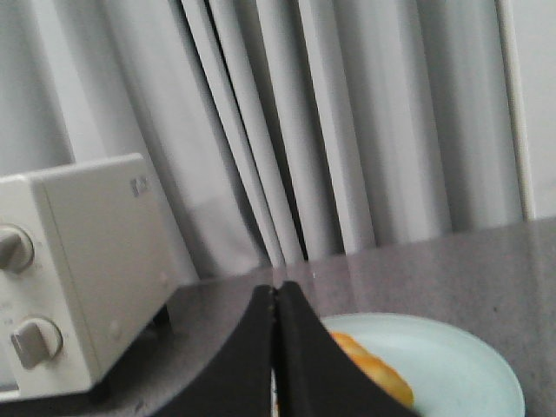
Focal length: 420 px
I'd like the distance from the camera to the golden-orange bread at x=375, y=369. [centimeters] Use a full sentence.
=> From the viewpoint of this photo, the golden-orange bread at x=375, y=369 is 25.5 cm away.
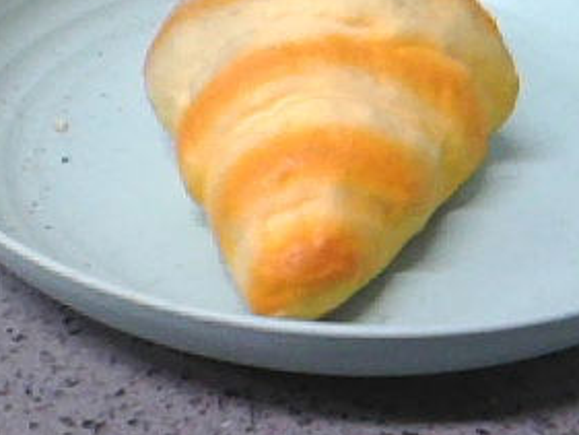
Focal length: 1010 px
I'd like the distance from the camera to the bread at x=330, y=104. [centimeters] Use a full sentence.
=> From the viewpoint of this photo, the bread at x=330, y=104 is 19.7 cm away.
